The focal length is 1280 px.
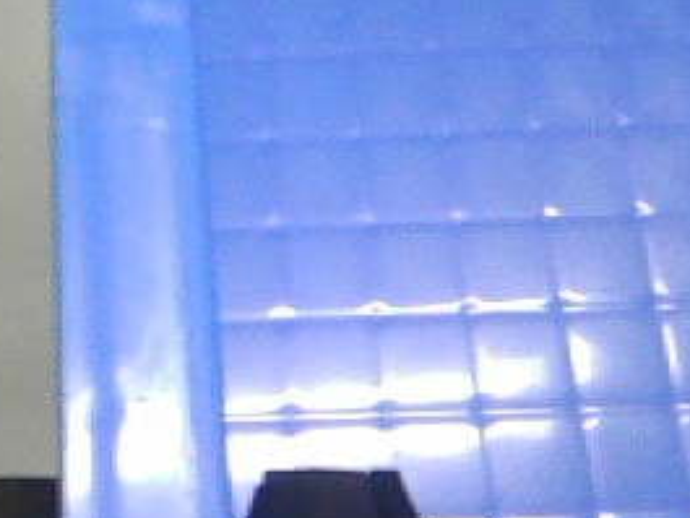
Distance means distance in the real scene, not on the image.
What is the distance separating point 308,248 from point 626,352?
71mm

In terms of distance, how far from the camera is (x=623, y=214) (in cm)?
30.3

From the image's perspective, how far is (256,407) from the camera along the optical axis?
0.990 ft

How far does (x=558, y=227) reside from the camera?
0.300 meters

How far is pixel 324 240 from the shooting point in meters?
0.300

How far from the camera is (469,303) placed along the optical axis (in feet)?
0.956

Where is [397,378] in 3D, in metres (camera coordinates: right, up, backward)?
(0.011, -0.026, -0.283)

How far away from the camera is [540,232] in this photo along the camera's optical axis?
0.299 m

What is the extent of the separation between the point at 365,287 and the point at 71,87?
0.627ft

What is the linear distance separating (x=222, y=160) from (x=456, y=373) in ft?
0.270

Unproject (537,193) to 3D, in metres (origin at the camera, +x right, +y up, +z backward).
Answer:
(0.043, 0.015, -0.303)

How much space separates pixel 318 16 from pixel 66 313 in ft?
0.655

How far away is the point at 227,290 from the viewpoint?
0.310 meters

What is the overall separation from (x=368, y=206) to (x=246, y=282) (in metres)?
0.035

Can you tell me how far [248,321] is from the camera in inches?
11.97

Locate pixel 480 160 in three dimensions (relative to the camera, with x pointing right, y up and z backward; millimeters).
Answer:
(30, 23, -303)

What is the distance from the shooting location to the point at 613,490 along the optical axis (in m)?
0.272
